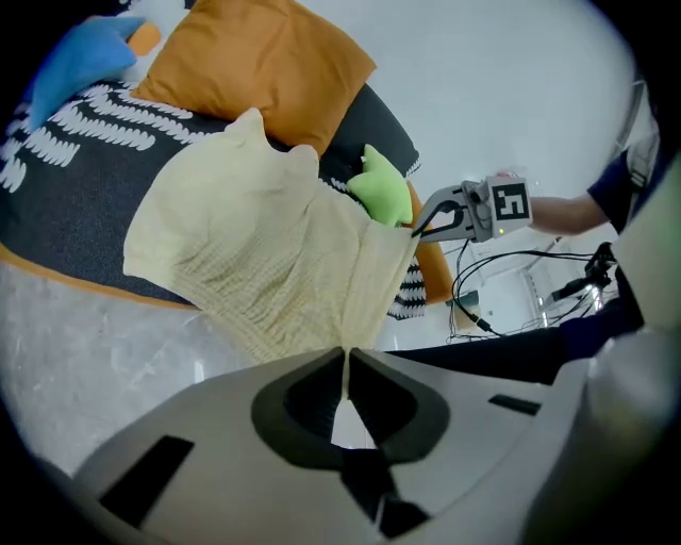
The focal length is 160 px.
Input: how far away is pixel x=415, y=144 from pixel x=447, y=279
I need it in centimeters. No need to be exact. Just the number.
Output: 62
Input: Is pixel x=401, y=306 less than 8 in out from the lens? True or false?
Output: False
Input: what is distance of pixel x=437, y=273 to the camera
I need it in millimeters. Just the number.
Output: 546
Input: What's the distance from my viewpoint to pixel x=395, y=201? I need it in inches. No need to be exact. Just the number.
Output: 19
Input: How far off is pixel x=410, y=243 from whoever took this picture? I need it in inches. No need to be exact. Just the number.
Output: 10
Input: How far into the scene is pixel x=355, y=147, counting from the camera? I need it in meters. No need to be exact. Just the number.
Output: 0.50
